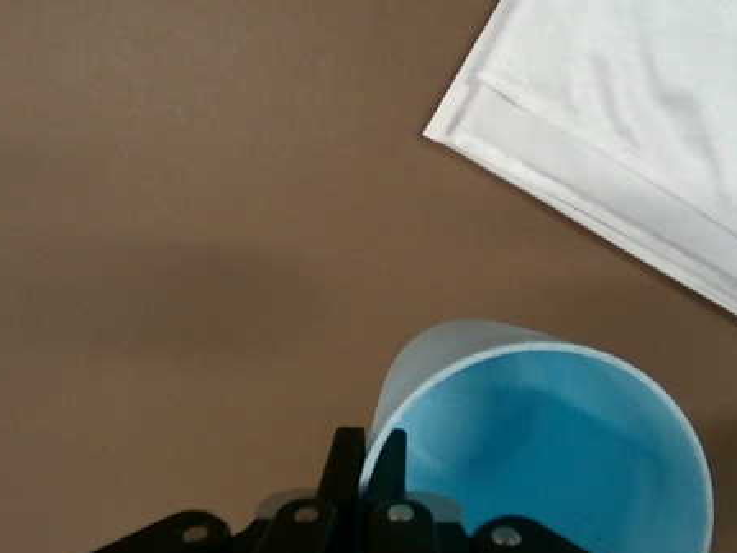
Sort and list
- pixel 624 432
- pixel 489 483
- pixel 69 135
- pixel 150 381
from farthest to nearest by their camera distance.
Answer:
pixel 150 381, pixel 69 135, pixel 489 483, pixel 624 432

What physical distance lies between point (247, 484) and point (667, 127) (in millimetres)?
342

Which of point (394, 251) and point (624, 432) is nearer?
point (624, 432)

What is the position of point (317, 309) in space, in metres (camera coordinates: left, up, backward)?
(0.031, -0.020, -0.394)

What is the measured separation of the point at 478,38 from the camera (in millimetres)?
350

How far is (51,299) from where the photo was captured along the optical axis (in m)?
0.404

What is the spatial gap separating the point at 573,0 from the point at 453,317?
0.195 m

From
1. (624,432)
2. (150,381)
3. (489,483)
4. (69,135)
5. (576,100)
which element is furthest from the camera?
(150,381)

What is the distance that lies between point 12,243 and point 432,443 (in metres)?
0.308

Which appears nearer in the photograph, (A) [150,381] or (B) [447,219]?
(B) [447,219]

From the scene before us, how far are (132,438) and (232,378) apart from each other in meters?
0.079

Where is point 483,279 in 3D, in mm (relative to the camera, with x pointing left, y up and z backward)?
(-70, -2, -382)

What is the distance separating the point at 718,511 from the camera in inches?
16.01

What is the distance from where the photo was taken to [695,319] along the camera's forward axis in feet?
1.242

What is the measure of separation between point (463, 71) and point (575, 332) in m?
0.171

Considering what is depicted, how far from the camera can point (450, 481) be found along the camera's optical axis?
21.7cm

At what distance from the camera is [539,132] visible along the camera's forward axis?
1.171ft

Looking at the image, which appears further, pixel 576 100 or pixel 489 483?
pixel 576 100

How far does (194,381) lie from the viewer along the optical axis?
0.410m

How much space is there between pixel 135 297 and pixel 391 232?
0.163 metres

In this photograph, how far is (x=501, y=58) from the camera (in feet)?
1.147

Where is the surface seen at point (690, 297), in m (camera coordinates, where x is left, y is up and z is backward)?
(-0.196, -0.013, -0.376)

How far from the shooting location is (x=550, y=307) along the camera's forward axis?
0.383 m
